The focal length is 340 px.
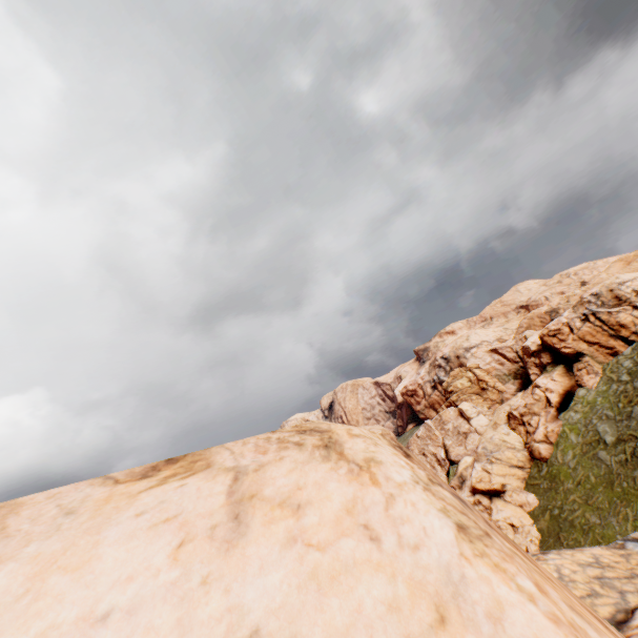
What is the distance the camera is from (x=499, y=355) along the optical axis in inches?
1764

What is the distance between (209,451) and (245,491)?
1.18 metres

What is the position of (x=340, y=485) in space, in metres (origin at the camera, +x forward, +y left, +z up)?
(4.43, -0.28, -2.21)

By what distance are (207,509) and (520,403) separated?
4052 centimetres

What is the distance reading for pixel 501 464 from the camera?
107 feet

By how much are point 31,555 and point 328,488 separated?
308cm

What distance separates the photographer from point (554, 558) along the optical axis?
7188 millimetres

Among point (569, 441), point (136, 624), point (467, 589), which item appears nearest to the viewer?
point (136, 624)

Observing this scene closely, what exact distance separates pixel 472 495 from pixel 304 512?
36.4m

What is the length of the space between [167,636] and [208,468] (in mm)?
2070

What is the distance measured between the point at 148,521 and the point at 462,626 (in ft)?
10.5

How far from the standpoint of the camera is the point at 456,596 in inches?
122

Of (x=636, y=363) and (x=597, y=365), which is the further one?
(x=597, y=365)

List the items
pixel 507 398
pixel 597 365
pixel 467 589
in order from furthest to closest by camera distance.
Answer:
pixel 507 398, pixel 597 365, pixel 467 589

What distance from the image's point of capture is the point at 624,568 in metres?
6.49

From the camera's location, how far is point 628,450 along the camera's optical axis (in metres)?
24.4

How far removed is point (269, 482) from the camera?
4349 millimetres

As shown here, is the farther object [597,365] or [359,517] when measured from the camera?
[597,365]

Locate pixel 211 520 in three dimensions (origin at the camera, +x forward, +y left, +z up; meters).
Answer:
(3.69, 1.19, -2.24)

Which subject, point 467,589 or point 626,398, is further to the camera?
point 626,398

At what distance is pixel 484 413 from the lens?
136ft

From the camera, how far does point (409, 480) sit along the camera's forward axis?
467 centimetres

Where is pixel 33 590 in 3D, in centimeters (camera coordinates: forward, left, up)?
(282, 243, -231)
